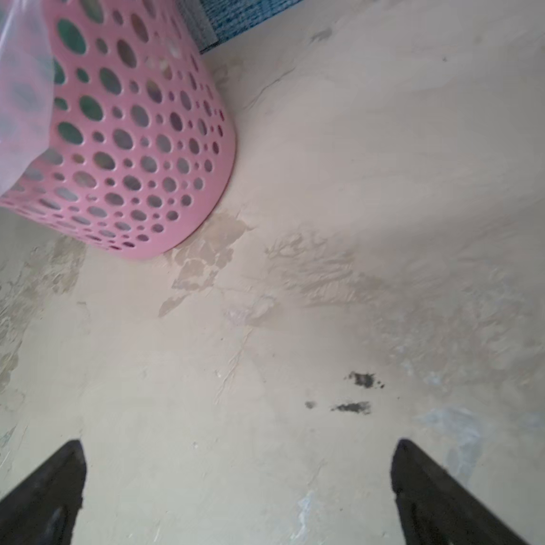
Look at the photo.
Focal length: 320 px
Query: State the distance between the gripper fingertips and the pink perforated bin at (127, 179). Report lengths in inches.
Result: Something like 8.0 in.
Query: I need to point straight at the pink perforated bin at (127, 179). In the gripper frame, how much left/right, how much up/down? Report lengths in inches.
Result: Go 3.1 in to the left and 1.7 in up.
